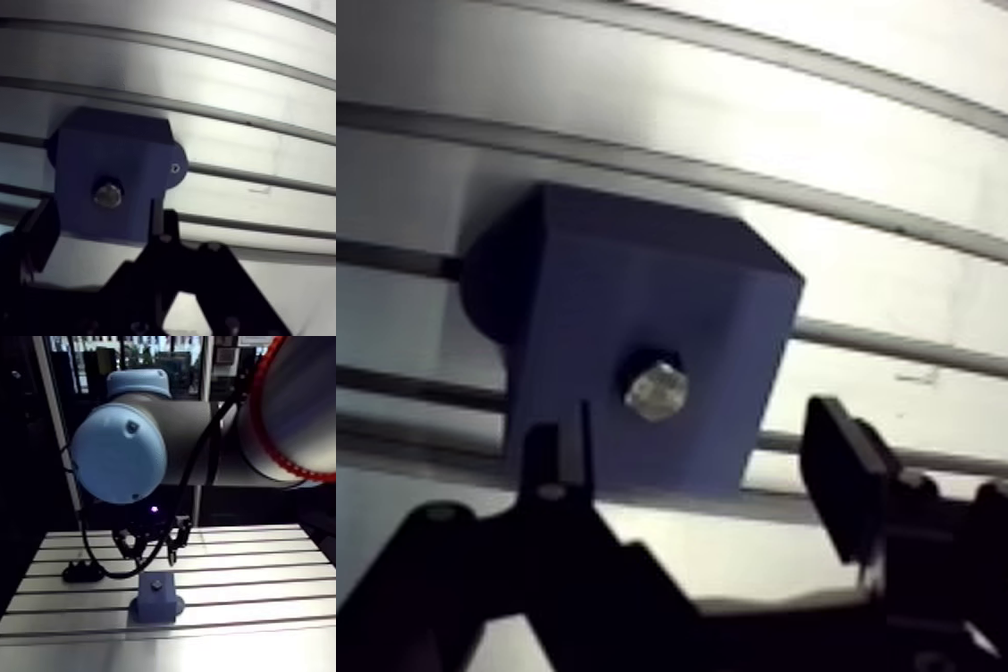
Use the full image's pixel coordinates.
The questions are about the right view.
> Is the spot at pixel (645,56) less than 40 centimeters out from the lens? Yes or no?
yes
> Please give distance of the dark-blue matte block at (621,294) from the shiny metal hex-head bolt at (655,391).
2.8 centimeters
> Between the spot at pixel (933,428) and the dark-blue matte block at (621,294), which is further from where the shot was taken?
the spot at pixel (933,428)
